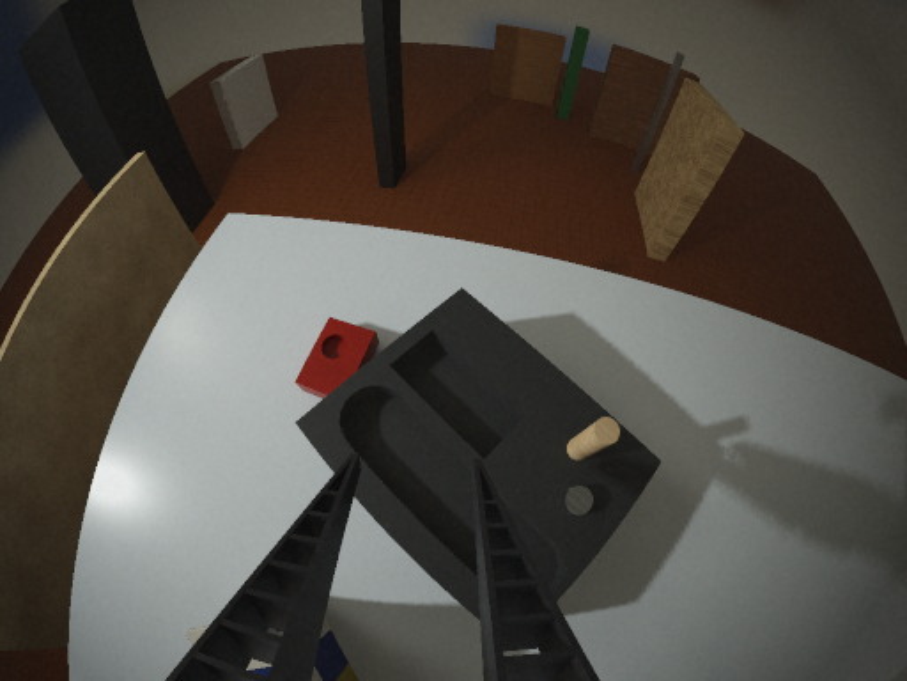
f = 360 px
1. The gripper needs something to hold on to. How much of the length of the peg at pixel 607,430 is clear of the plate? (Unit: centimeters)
4.5
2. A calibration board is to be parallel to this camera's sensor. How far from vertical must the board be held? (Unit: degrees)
61
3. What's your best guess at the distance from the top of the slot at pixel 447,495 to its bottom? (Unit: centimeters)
1.4
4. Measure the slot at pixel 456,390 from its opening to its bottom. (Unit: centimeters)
1.5
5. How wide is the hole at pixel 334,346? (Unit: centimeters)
2.3
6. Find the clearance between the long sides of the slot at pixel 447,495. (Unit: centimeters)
4.6
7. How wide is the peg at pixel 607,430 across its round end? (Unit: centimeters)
1.6
